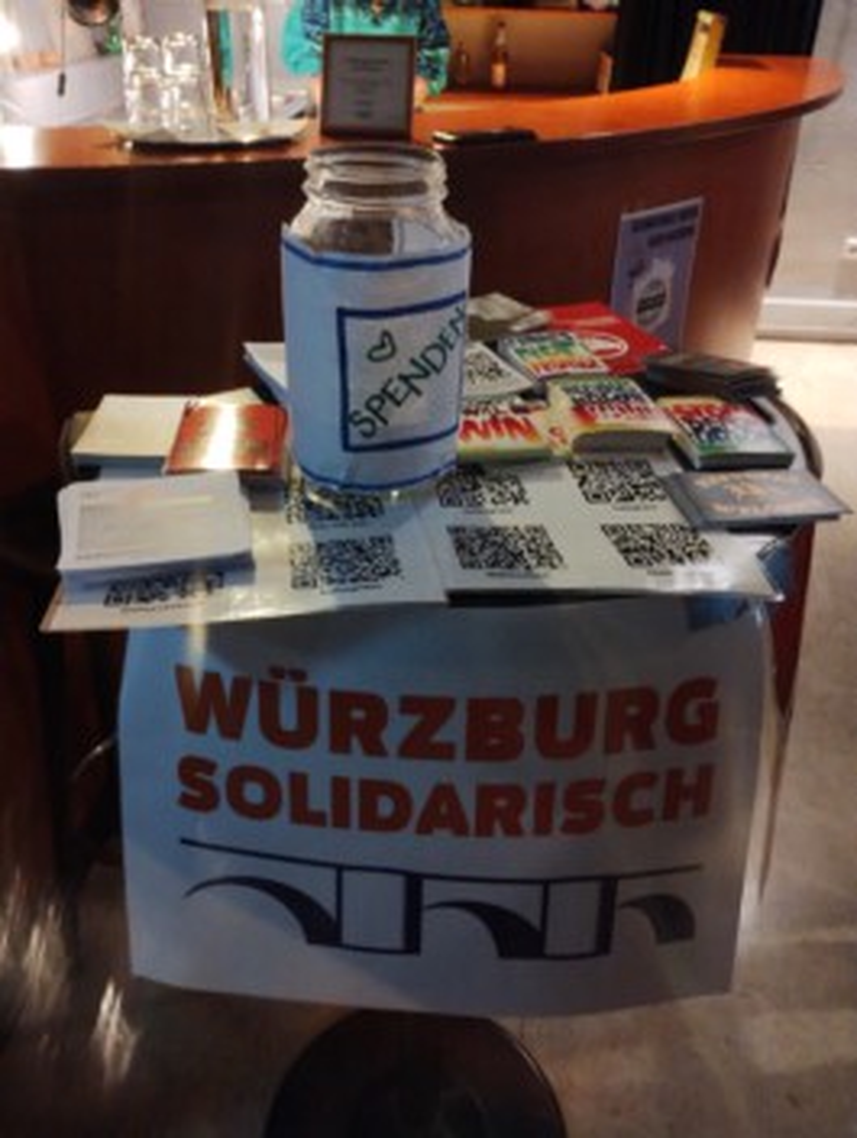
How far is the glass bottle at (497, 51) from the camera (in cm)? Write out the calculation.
Opposite edges: (499, 21), (499, 91)
True size ≈ 27.4 cm
Size in pixels = 91 − 21 = 70 px
Focal length ≈ 920 px
Distance from the camera = focal length × true size / size in pixels = 920 × 27.4 / 70 = 360.1 cm
